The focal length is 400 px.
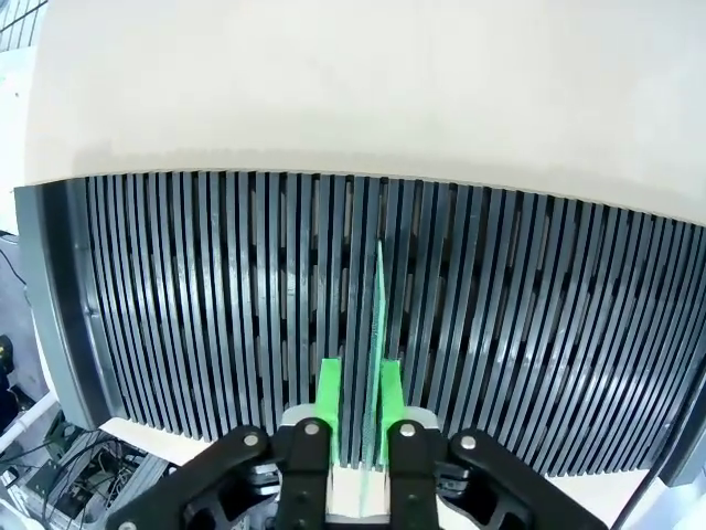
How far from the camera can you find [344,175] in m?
0.178

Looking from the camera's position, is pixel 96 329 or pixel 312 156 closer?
pixel 312 156

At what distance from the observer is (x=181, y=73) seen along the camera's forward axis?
189 millimetres

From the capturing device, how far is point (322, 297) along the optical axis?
7.80 inches

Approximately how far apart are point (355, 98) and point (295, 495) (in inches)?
6.89

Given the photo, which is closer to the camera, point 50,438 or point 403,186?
point 403,186

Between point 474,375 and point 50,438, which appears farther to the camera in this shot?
point 50,438

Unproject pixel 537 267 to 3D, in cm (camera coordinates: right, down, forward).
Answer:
(9.1, -0.4, 18.2)

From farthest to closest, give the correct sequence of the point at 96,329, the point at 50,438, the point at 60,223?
the point at 50,438 > the point at 96,329 > the point at 60,223

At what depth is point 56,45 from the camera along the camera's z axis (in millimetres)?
188

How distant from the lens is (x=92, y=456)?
3.718ft

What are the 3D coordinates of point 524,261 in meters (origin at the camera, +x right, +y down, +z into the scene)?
(0.083, -0.007, 0.180)

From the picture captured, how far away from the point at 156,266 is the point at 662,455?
36.6 cm

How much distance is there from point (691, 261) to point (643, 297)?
39 mm

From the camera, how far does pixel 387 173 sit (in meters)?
0.196

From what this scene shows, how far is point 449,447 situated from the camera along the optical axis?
94mm

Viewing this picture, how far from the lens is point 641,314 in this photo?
181 mm

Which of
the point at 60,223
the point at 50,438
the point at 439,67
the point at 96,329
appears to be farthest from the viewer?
the point at 50,438

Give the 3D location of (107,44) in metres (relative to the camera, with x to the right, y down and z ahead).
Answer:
(-0.158, -0.147, 0.186)

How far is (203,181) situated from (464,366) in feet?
0.545

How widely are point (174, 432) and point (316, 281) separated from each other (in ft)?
0.527

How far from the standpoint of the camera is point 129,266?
0.686 ft

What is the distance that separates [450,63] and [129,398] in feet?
0.961
